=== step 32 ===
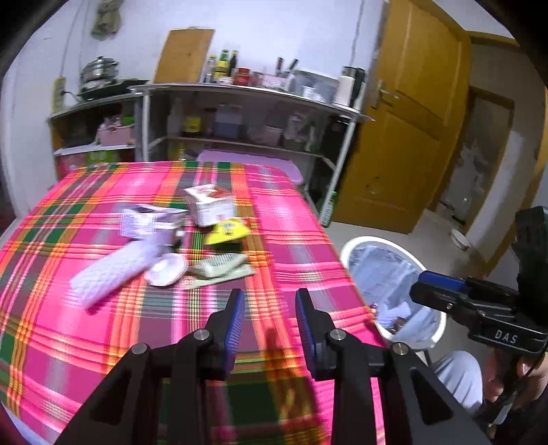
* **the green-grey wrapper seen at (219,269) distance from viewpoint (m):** 0.217
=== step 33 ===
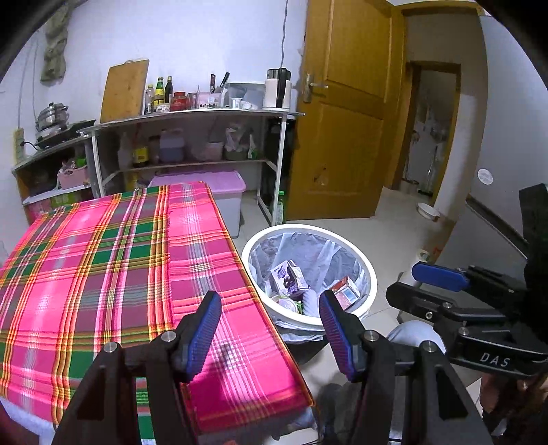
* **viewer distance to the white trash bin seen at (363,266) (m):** 0.375
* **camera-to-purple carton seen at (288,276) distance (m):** 0.420
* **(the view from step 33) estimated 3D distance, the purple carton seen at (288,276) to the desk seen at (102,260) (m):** 0.350
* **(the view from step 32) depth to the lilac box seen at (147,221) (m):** 0.195
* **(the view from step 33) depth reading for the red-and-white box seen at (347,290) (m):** 0.332
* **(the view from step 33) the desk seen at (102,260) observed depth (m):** 0.257
